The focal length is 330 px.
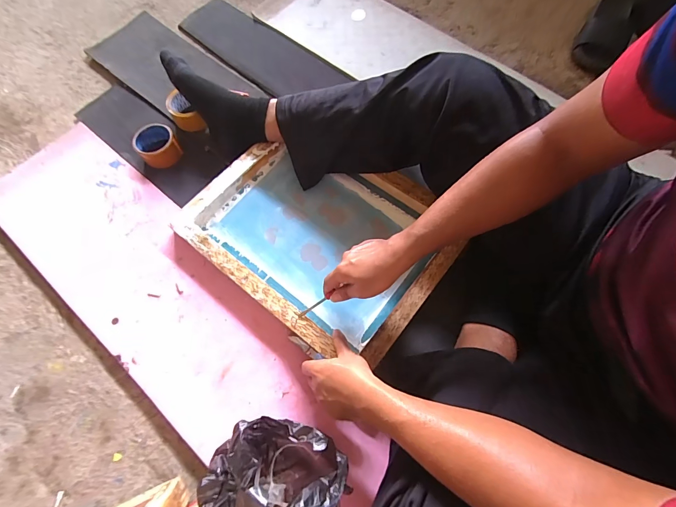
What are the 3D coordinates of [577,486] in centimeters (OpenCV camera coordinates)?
(20.9, 20.3, 28.8)

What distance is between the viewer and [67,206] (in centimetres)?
68.9

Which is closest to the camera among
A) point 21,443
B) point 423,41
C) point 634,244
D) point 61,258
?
point 634,244

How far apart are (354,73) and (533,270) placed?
2.013 feet

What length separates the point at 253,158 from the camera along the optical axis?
68.1cm

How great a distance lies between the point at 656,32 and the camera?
27.3cm

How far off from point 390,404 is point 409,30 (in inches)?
35.32

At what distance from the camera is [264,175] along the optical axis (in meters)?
0.704

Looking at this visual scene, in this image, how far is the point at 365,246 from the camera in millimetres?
511

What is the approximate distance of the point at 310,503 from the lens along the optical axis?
391 mm

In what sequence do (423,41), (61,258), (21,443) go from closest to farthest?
1. (21,443)
2. (61,258)
3. (423,41)

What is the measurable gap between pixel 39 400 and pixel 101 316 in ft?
0.540

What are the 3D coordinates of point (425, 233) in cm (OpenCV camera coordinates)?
(11.7, -2.7, 44.5)

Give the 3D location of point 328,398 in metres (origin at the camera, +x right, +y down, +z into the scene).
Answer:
(-0.015, 0.211, 0.478)

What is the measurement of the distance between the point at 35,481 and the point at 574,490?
73.6 centimetres

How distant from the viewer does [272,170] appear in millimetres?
714

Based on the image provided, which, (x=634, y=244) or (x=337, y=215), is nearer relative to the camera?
(x=634, y=244)

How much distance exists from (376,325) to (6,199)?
2.643 feet

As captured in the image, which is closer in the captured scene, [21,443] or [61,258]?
[21,443]

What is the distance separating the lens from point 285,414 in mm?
538

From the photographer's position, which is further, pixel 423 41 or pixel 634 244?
pixel 423 41

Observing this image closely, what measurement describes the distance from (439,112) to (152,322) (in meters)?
0.607

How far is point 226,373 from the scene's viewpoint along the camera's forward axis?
56.2 centimetres
